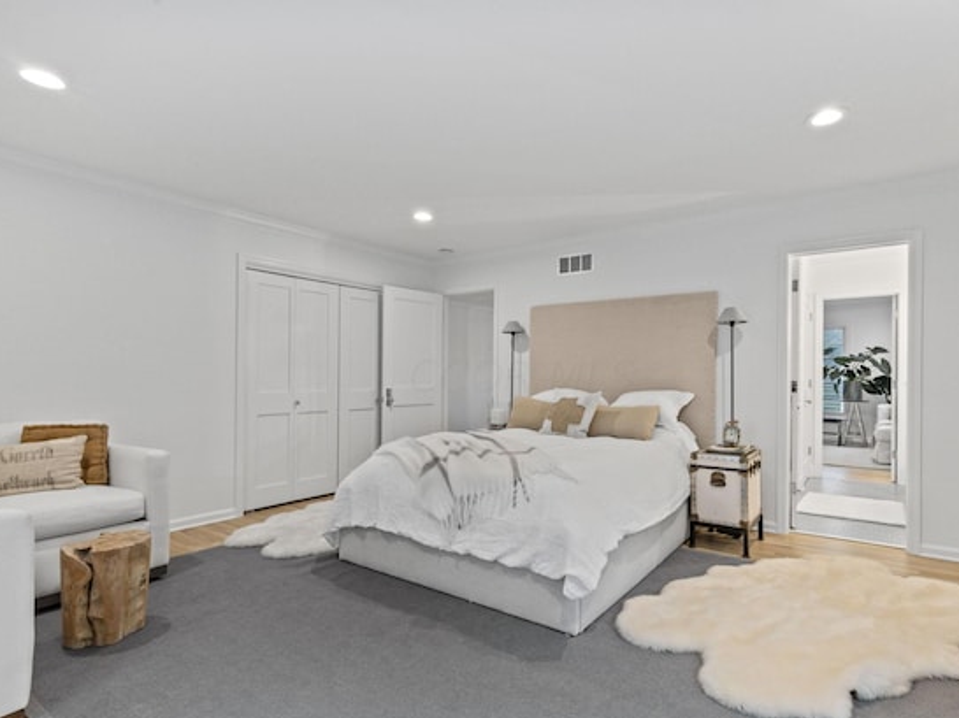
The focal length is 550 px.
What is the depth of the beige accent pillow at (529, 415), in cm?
444.1
